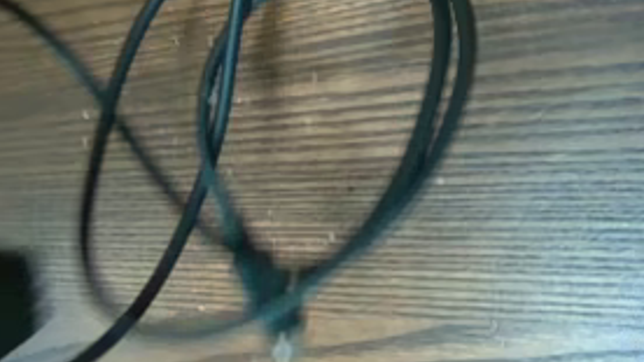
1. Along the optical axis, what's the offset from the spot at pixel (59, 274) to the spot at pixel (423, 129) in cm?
Approximately -10.3cm.
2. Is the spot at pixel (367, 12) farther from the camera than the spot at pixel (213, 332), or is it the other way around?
The spot at pixel (213, 332).
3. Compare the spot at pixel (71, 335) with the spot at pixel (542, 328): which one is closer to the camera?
The spot at pixel (542, 328).
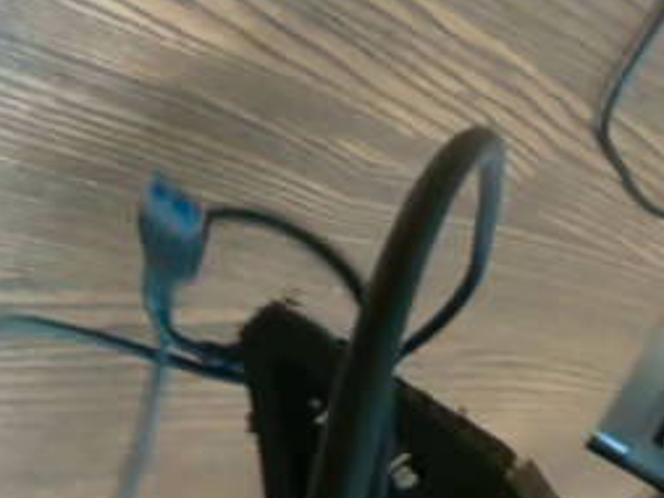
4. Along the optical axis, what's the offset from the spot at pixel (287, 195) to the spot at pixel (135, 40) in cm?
Approximately -8.2cm.
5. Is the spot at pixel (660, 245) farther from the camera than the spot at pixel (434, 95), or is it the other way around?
The spot at pixel (660, 245).
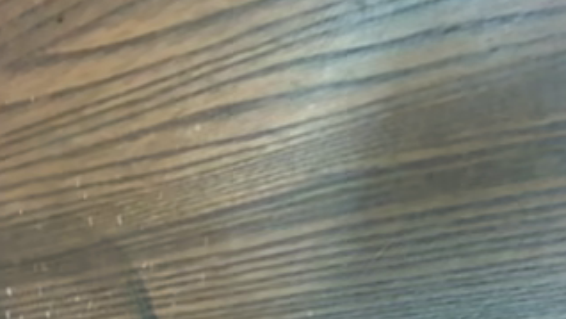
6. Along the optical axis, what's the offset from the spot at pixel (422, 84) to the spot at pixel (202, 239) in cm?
Approximately 2.8cm.
